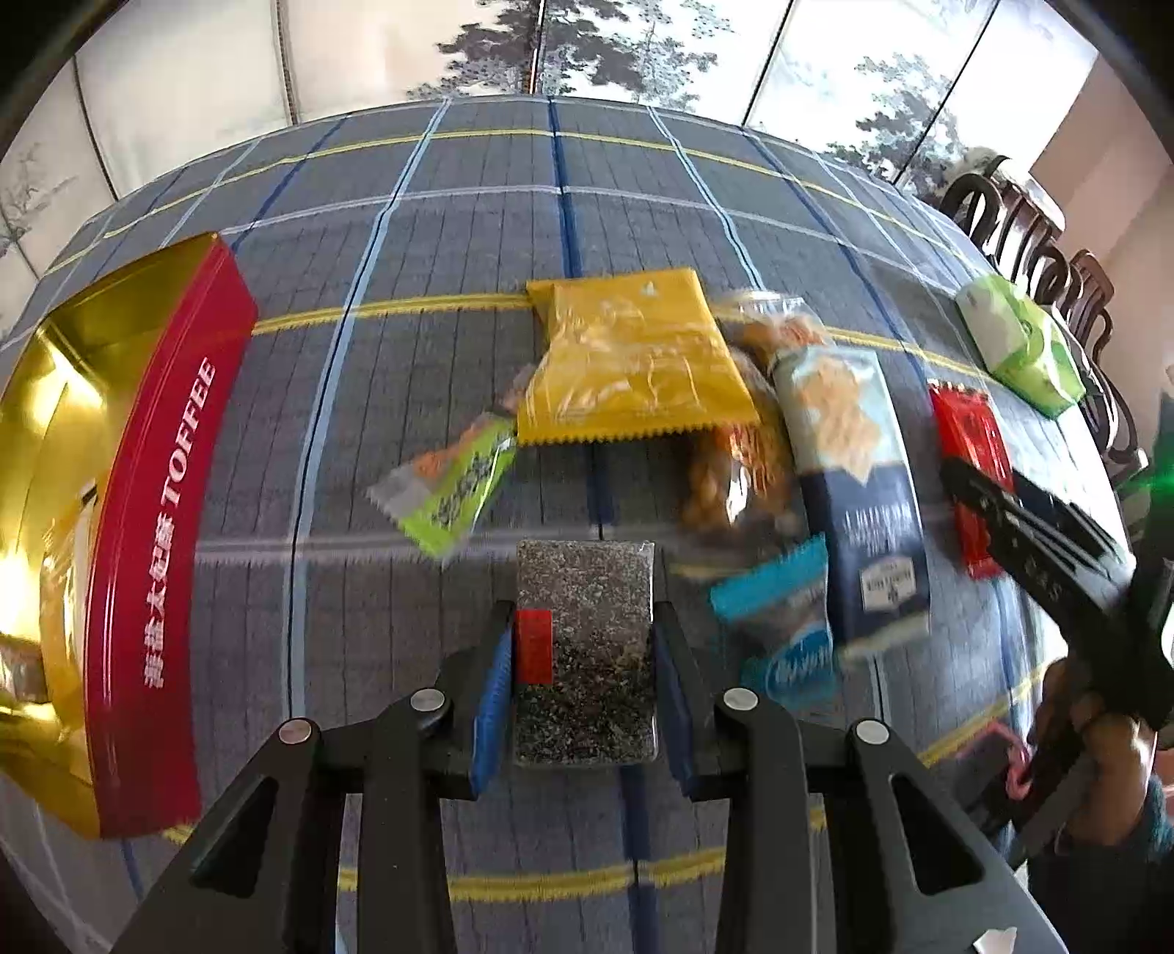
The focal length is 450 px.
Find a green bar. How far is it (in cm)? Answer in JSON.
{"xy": [456, 489], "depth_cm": 12.7}
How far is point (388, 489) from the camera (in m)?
0.13
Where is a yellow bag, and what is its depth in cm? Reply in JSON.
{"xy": [632, 368], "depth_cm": 13.7}
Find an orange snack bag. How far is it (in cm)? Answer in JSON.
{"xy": [742, 470], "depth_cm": 13.8}
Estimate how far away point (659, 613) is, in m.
0.11
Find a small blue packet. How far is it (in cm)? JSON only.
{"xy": [786, 632], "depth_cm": 11.7}
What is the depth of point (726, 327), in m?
0.19
